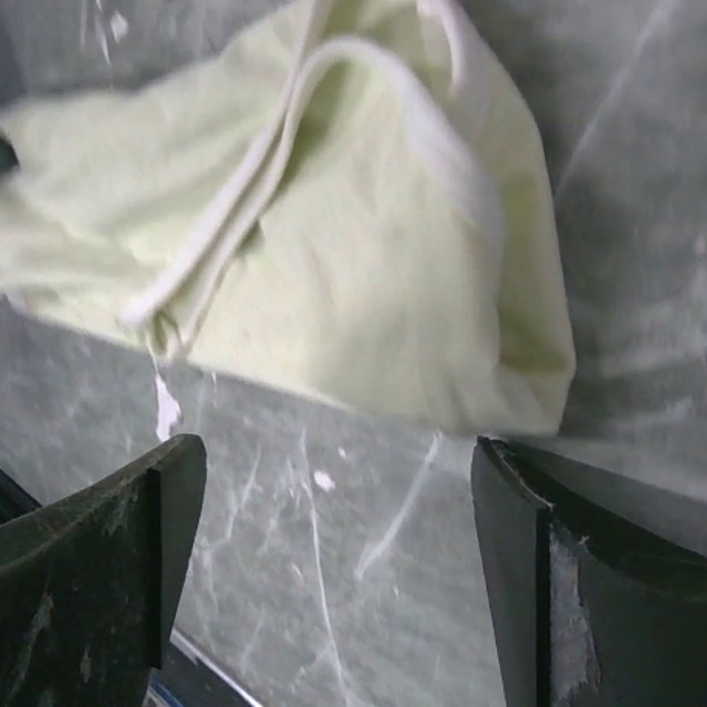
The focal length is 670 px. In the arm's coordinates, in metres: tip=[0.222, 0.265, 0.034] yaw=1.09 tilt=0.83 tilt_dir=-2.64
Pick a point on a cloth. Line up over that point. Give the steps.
Cloth: at (274, 216)
Where the gripper would land: (408, 412)
Gap right in the image: about -0.030 m
Gap up in the image: about 0.045 m
Image right, in the arm's axes = (cos(yaw), sin(yaw)) = (cos(1.09), sin(1.09)) = (0.462, 0.887)
Image up, in the arm's axes = (-sin(yaw), cos(yaw)) = (-0.887, 0.462)
Move = gap right * image right + gap up * image up = -0.030 * (0.462, 0.887) + 0.045 * (-0.887, 0.462) = (-0.054, -0.006) m
New position = tip + move = (0.222, 0.265) + (-0.054, -0.006) = (0.168, 0.259) m
Distance to move = sqrt((-0.054)^2 + (-0.006)^2) = 0.054 m
Already lined up (within 0.02 m)? 0.054 >= 0.02, so no
